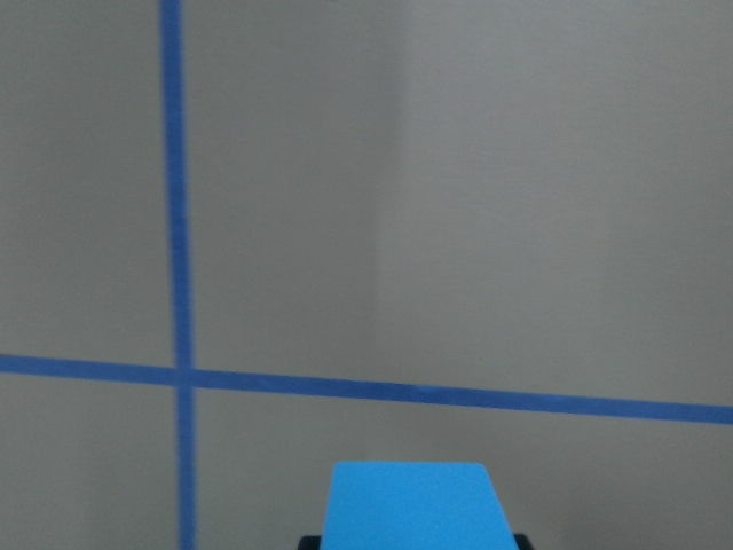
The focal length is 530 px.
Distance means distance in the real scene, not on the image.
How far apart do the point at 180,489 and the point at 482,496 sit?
0.190m

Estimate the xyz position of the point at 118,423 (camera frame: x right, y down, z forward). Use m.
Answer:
(-0.127, 0.077, 0.270)

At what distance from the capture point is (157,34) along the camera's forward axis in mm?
237

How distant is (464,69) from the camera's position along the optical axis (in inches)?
9.42

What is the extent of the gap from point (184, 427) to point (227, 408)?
25 mm

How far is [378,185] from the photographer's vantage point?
0.249 metres

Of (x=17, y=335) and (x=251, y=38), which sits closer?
(x=251, y=38)

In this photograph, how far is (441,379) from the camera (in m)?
0.266

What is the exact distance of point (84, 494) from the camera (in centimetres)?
27.7

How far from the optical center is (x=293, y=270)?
256 millimetres

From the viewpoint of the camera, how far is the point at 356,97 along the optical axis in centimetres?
24.2

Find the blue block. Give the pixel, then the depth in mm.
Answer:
(409, 503), 143 mm

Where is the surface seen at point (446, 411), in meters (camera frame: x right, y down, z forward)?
(0.040, 0.071, 0.269)

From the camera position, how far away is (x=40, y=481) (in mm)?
276

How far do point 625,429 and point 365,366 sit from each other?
0.453 feet

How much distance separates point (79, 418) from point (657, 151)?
12.29 inches

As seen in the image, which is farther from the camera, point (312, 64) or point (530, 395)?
point (530, 395)
